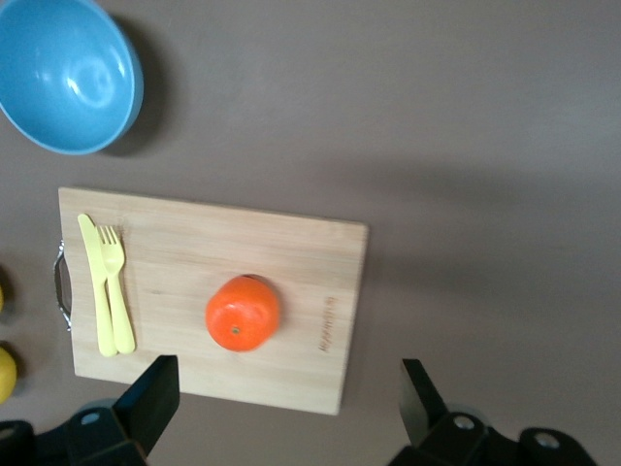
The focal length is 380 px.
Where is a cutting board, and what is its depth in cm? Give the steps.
Location: (186, 248)
Endpoints: (71, 284), (353, 319)
Apparent size = √((353 − 71)² + (319 − 284)²) = 284 px
Physical size ≈ 32.5 cm
Distance from the camera = focal length × physical size / apparent size = 380 × 32.5 / 284 = 43.5 cm
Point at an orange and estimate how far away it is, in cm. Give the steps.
Location: (243, 313)
Endpoints: (216, 341), (270, 287)
Apparent size = √((270 − 216)² + (341 − 287)²) = 76 px
Physical size ≈ 7.5 cm
Distance from the camera = focal length × physical size / apparent size = 380 × 7.5 / 76 = 37.5 cm
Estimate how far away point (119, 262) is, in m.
0.410
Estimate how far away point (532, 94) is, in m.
0.355
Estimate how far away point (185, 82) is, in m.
0.372
